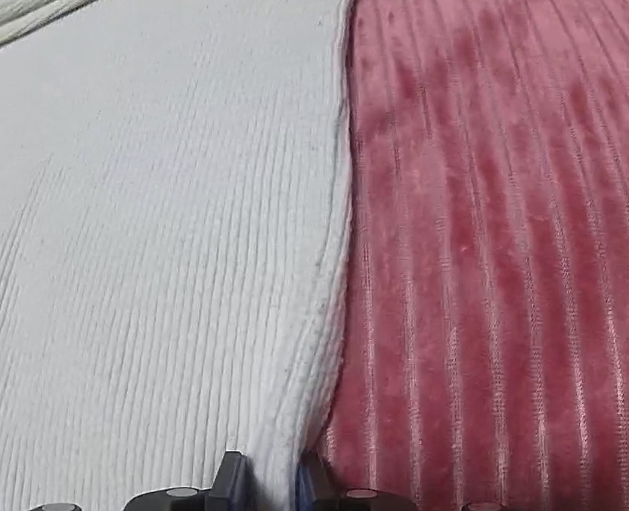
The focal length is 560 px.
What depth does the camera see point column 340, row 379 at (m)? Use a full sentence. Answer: From the viewpoint of this photo, point column 340, row 379 is 0.166 m away.
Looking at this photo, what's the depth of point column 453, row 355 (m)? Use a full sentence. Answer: Along the camera's viewing axis, point column 453, row 355 is 0.167 m out.
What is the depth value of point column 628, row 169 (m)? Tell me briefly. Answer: Point column 628, row 169 sits 0.181 m from the camera.
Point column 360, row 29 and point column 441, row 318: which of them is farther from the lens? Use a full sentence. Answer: Out of point column 360, row 29 and point column 441, row 318, the one further from the camera is point column 360, row 29.
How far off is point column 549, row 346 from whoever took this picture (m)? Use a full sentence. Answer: Point column 549, row 346 lies at roughly 0.162 m from the camera.
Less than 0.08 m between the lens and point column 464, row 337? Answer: nope
